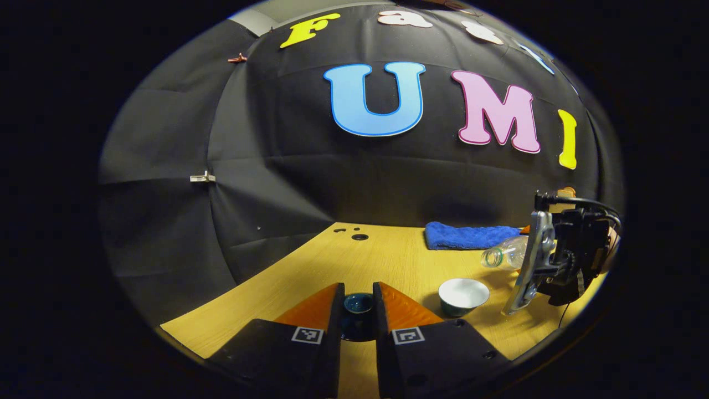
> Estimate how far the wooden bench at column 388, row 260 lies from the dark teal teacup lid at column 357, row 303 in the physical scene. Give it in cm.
approx 31.3 cm
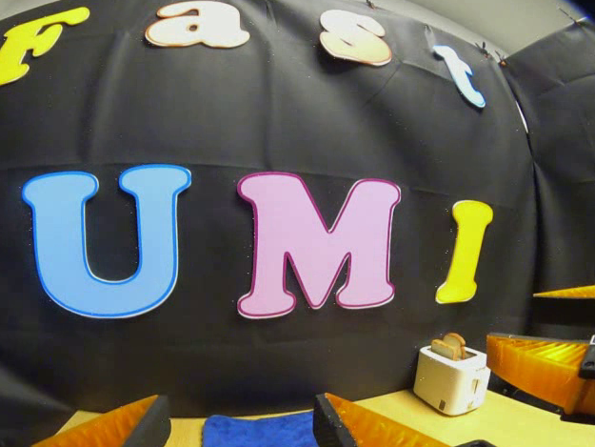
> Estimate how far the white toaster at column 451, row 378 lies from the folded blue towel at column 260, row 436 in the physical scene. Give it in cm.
approx 46.0 cm
